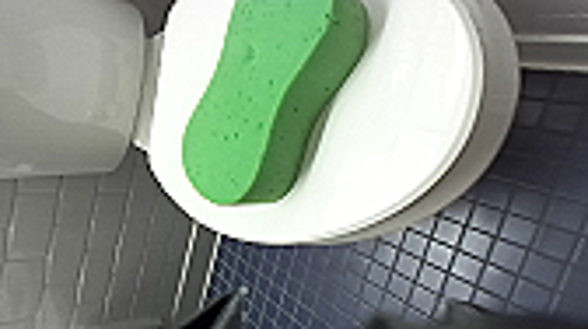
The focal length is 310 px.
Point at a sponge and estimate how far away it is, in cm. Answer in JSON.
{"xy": [295, 40], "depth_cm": 24.5}
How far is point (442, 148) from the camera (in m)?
0.223
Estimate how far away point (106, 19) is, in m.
0.506
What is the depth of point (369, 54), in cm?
26.8
